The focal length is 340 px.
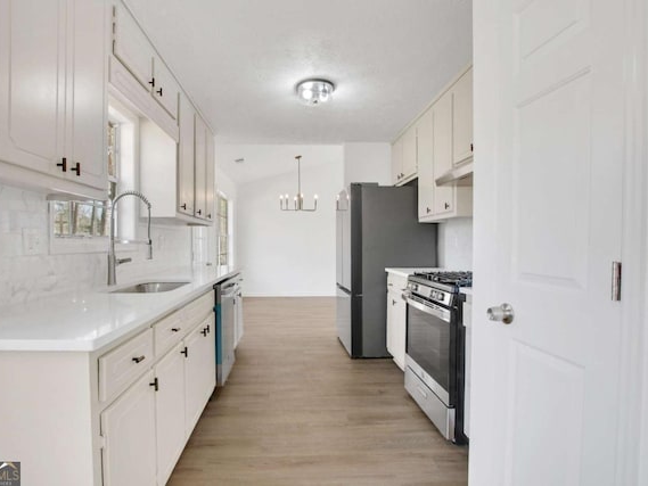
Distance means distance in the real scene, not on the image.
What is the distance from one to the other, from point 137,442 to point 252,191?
267 inches

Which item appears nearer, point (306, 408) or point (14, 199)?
point (14, 199)

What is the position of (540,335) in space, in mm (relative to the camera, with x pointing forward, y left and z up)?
(998, -619, -265)

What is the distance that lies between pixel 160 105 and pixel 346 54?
1279 millimetres

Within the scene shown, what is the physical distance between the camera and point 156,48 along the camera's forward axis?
6.88ft

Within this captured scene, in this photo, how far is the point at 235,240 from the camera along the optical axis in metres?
7.52

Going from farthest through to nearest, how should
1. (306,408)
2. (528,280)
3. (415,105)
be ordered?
(415,105)
(306,408)
(528,280)

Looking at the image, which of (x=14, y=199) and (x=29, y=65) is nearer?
(x=29, y=65)

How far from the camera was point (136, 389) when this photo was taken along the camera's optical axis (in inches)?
48.3

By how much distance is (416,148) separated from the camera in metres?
3.43

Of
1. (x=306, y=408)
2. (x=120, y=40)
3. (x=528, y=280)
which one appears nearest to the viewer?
(x=528, y=280)

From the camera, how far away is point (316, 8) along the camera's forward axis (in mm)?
1782

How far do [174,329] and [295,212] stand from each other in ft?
20.6

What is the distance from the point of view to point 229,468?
5.82 feet

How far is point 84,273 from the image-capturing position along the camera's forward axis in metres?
1.83

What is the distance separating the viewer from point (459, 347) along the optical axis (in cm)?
198

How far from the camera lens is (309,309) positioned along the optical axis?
6.21 m

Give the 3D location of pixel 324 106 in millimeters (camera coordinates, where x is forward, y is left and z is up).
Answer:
(3076, 5, 1237)

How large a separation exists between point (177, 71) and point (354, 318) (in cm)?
267

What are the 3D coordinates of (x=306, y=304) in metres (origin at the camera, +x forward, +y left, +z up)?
(6.68, 0.35, -1.21)

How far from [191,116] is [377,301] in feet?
8.11

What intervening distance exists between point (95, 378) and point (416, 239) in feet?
10.0

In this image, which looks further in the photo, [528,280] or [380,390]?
[380,390]
